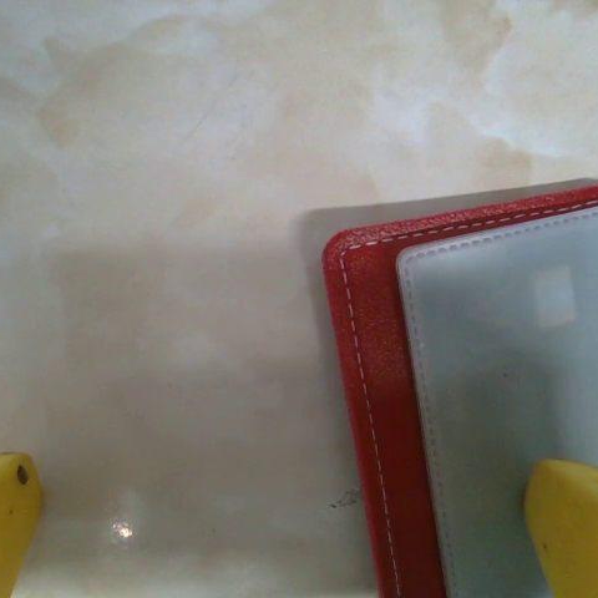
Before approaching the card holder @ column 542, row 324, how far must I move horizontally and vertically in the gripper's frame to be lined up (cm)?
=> 5.0 centimetres right, 2.7 centimetres up
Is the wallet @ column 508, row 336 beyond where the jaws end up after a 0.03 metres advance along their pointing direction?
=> no
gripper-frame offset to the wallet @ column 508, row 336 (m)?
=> 0.043 metres right, 0.025 metres up, 0.012 metres forward
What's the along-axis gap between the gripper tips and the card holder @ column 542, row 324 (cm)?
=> around 1.4 centimetres
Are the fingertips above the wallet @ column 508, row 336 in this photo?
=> no
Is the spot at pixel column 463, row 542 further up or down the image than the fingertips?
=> down
